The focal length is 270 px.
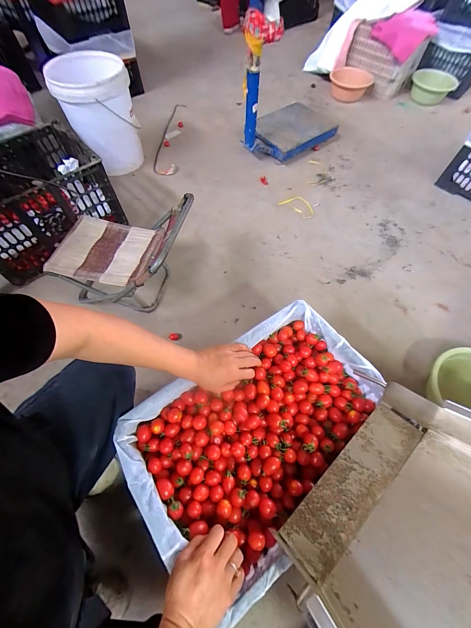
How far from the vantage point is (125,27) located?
1.318 meters

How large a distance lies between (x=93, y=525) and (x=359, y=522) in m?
0.610

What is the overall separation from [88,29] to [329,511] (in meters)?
2.025

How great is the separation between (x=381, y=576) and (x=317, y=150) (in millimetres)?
1616

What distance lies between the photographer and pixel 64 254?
0.799 m

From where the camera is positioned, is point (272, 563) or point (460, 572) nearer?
point (460, 572)

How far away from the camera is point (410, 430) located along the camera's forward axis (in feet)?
1.537

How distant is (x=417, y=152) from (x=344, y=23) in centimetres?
98.5

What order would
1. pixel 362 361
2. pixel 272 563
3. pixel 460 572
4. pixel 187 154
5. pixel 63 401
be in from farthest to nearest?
pixel 187 154
pixel 362 361
pixel 63 401
pixel 272 563
pixel 460 572

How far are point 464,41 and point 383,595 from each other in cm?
249.3

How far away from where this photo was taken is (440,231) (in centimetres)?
112.5

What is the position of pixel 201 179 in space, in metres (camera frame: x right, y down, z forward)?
(-0.167, -0.655, 1.288)

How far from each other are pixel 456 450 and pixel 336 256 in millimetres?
781

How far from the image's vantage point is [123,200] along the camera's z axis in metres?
1.240

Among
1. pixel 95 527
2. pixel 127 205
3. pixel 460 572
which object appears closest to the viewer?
pixel 460 572

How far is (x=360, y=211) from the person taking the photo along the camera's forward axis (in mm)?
1192

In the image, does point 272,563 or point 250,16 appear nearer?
point 272,563

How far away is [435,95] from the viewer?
62.02 inches

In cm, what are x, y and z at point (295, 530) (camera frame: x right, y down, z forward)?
(9.3, 33.5, 41.1)

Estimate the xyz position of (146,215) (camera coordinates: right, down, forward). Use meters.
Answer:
(-0.381, -0.423, 1.140)

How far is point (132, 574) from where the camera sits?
1.981ft

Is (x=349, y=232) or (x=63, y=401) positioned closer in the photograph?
(x=63, y=401)

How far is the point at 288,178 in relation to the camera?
50.25 inches
